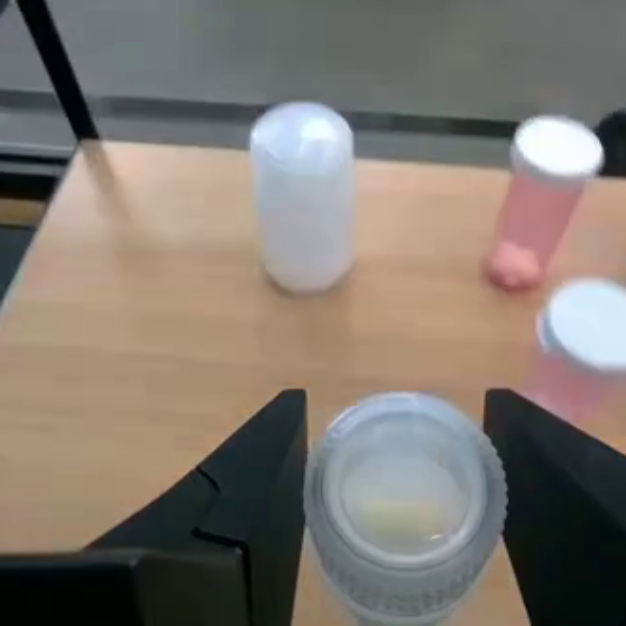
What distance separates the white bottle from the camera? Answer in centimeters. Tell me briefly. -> That's 19.0 centimeters.
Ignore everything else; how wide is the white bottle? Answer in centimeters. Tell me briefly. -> It measures about 3.2 centimeters.
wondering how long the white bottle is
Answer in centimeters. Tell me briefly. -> I'd say 6.6 centimeters.
